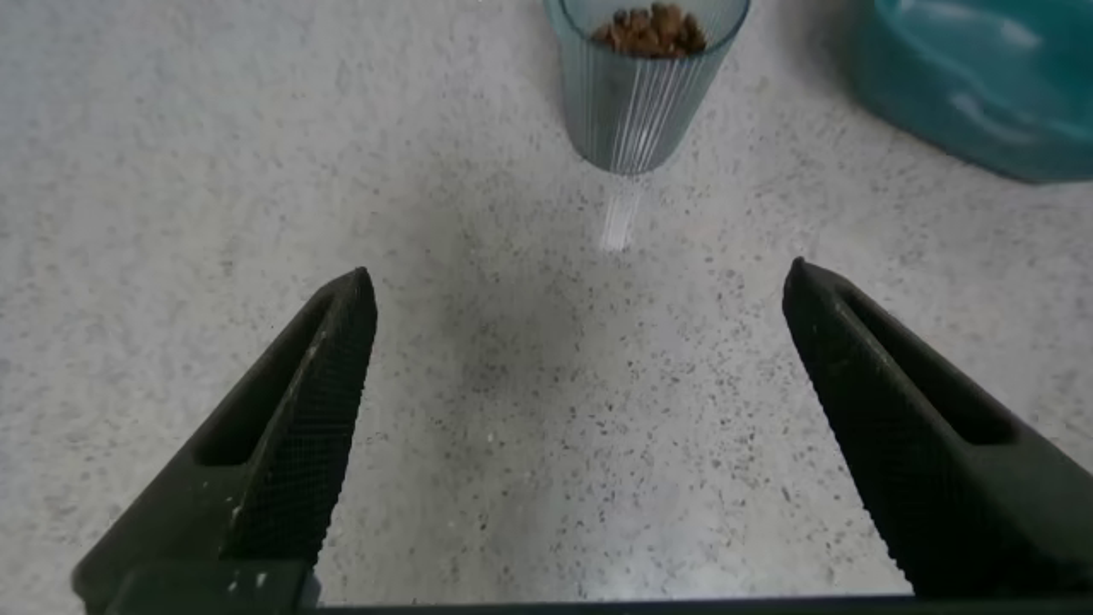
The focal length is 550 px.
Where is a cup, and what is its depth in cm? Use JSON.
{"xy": [646, 94], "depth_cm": 25.8}
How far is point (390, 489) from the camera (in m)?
0.28
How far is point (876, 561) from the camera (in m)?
0.27
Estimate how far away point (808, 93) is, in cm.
34.7
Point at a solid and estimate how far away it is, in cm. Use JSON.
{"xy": [649, 28], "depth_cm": 31.3}
